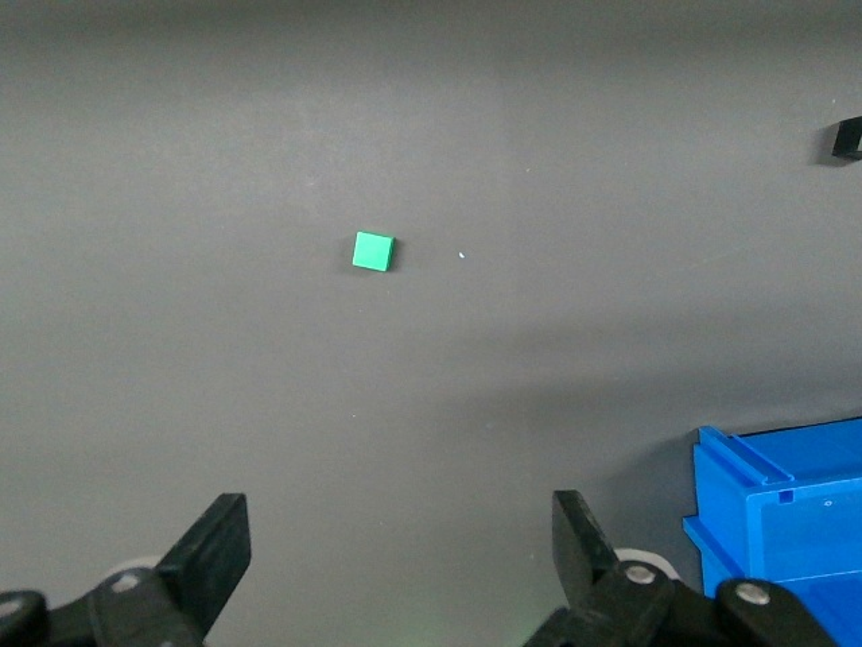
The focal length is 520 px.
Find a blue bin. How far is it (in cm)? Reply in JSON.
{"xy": [779, 492], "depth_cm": 47.1}
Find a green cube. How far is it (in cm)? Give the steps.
Location: (372, 252)
Endpoints: (354, 247), (391, 255)
Apparent span = √((391 − 354)² + (255 − 247)²) = 38 px
Actual span ≈ 4.0 cm
Distance = focal length × actual span ÷ apparent span = 520 × 4.0 ÷ 38 = 54.7 cm
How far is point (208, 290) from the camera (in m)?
0.588
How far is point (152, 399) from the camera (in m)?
0.616
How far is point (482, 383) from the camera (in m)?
0.608
